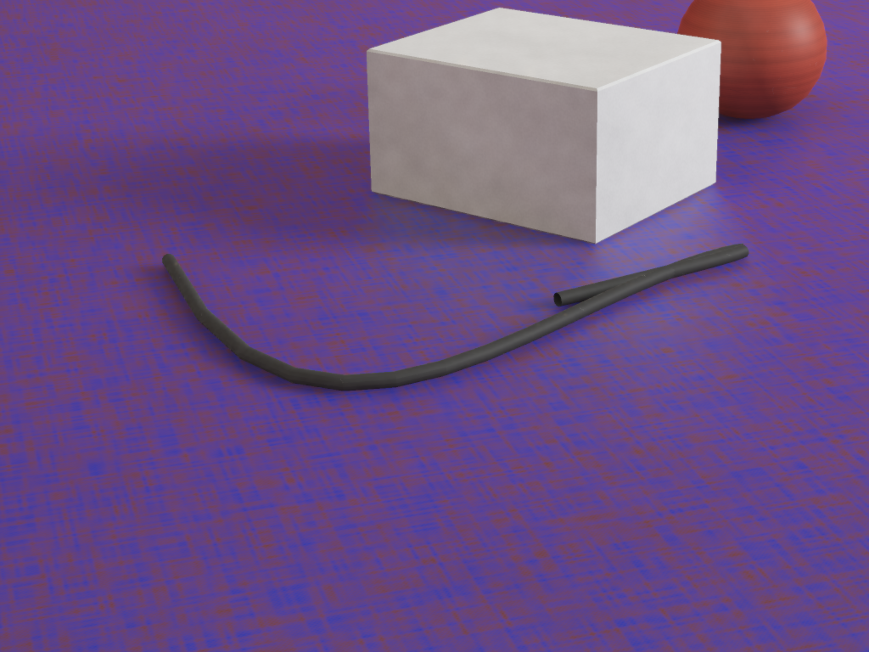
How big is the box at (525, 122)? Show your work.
Real size ≈ 12.9 cm
Edges: (368, 99), (716, 151)
Apparent size = √((716 - 368)² + (151 - 99)²) = 352 px
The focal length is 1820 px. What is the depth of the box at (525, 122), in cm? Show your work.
Depth = focal length × real size / apparent size = 1820 × 12.9 / 352 = 66.7 cm
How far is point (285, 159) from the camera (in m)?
0.717
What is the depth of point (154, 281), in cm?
59.6
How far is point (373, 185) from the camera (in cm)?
67.3
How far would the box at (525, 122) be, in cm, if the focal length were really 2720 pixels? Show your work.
Depth = focal length × real size / apparent size = 2720 × 12.9 / 352 = 99.7 cm
